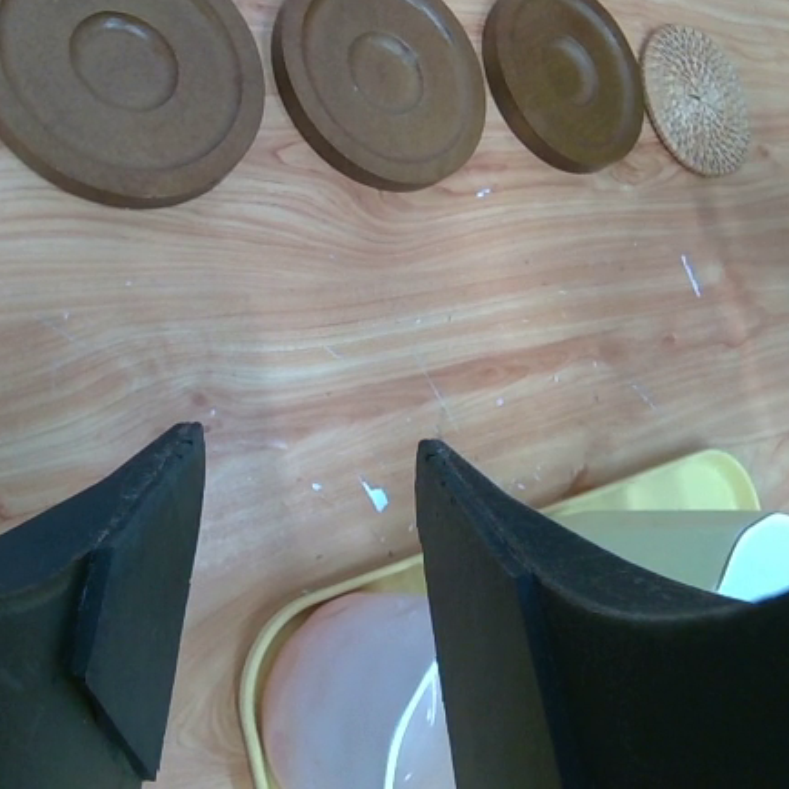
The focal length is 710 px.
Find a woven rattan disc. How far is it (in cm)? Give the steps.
Position in the image: (697, 111)
Edges: (680, 26), (710, 174)
Span in pixels = √((710 − 680)² + (174 − 26)²) = 151 px
Actual span ≈ 9.7 cm
Distance = focal length × actual span / span in pixels = 710 × 9.7 / 151 = 45.6 cm
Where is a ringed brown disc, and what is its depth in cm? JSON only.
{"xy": [560, 60], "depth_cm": 38.2}
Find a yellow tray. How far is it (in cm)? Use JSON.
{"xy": [706, 480], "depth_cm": 38.1}
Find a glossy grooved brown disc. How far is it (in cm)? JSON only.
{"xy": [115, 69], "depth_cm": 26.3}
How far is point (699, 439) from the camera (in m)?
0.392
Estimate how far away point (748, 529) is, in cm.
21.8
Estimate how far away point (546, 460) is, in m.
0.337
